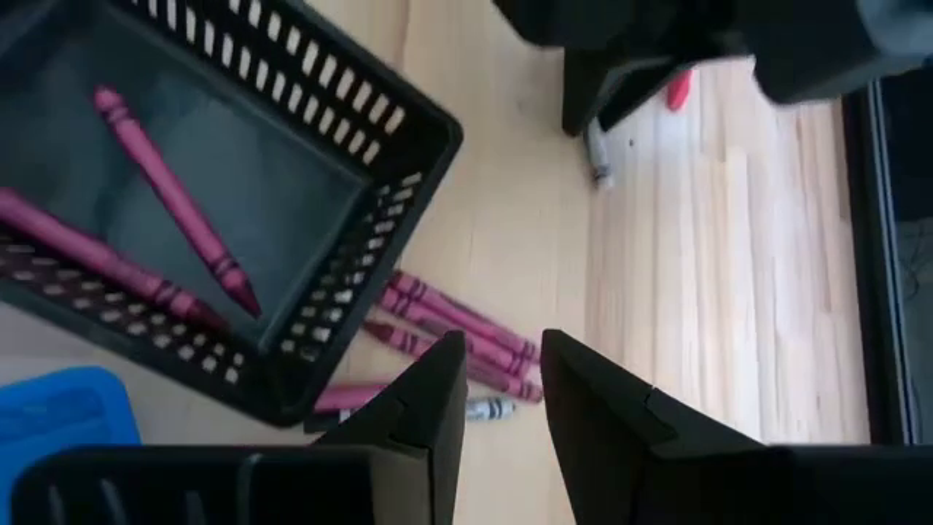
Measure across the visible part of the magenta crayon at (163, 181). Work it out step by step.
Actual size ≈ 9.6 cm
Endpoints: (98, 88), (258, 316)
Apparent size = √((258 - 98)² + (316 - 88)²) = 279 px
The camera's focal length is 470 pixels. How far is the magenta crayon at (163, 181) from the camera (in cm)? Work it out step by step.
Depth = focal length · actual size / apparent size = 470 · 9.6 / 279 = 16.2 cm
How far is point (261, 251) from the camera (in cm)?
17.8
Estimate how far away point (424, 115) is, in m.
0.164
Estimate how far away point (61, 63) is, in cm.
15.8
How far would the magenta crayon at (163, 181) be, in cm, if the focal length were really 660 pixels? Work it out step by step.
Depth = focal length · actual size / apparent size = 660 · 9.6 / 279 = 22.7 cm
